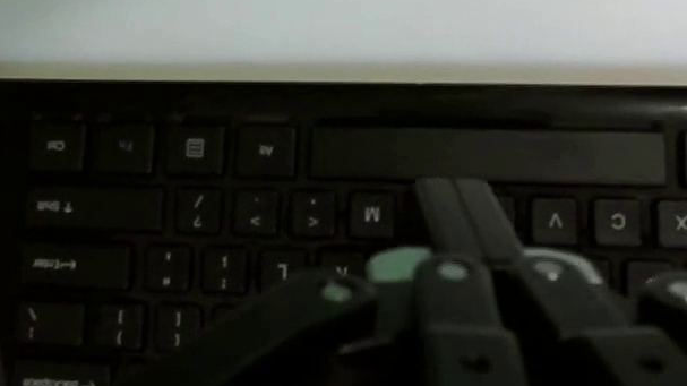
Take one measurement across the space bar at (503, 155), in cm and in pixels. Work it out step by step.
True size ≈ 11.0 cm
Opposite edges: (313, 152), (665, 159)
Size in the image = √((665 − 313)² + (159 − 152)²) = 352 px
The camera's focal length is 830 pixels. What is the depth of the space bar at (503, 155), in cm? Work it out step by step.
Depth = focal length × true size / size in the image = 830 × 11.0 / 352 = 25.9 cm
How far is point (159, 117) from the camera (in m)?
0.282
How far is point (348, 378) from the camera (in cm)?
12.1
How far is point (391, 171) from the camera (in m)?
0.268
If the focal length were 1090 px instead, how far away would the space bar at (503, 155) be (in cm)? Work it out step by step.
Depth = focal length × true size / size in the image = 1090 × 11.0 / 352 = 34.1 cm
